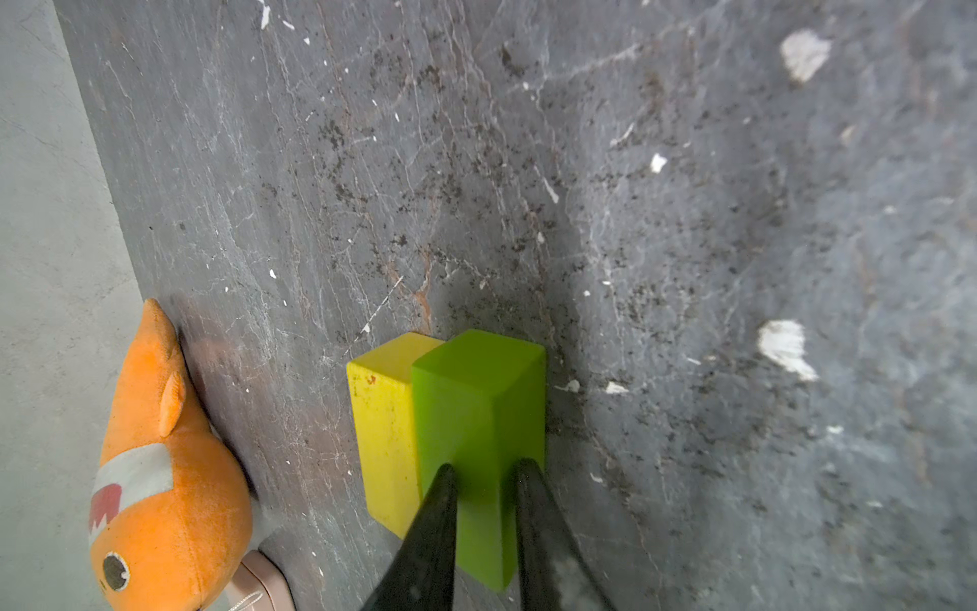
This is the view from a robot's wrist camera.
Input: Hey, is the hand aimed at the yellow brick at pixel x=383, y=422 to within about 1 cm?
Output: no
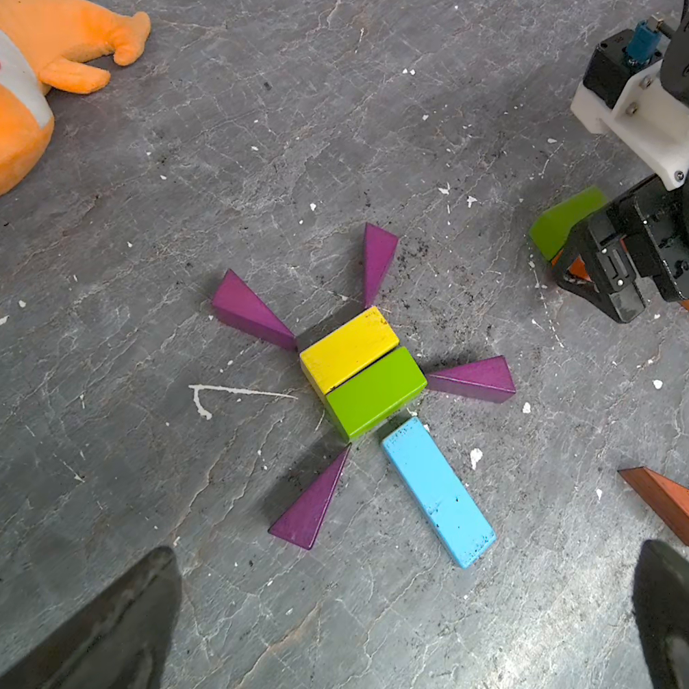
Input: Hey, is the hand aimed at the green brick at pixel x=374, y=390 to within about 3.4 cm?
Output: no
